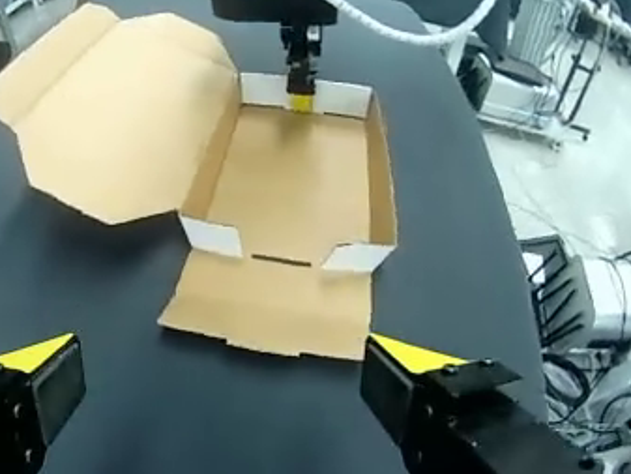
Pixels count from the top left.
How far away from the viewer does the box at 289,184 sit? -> Approximately 34.7 centimeters.
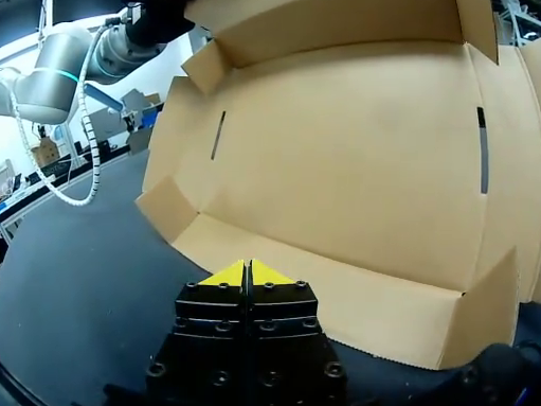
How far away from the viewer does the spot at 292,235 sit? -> Approximately 13.7 centimeters.
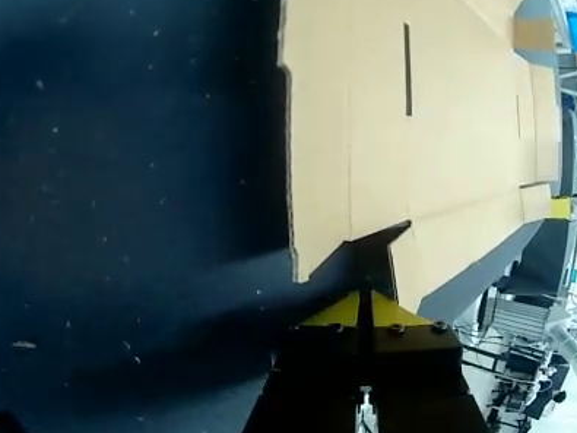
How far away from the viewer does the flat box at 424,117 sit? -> Approximately 12.0 centimeters.
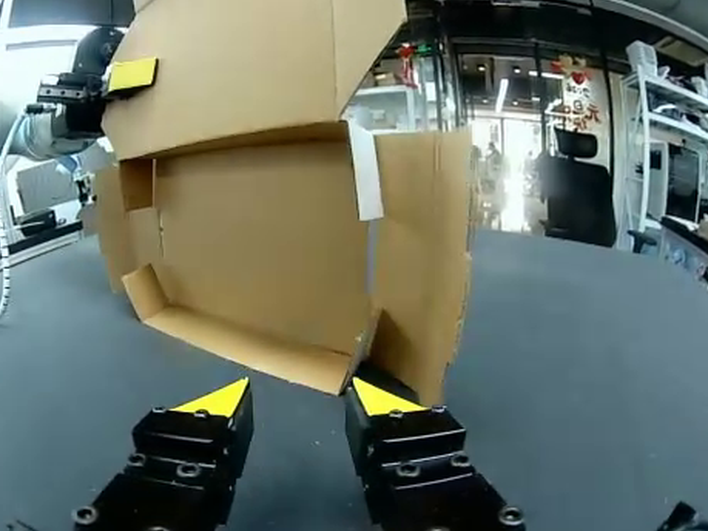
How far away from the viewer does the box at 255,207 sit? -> Approximately 19.8 centimeters.
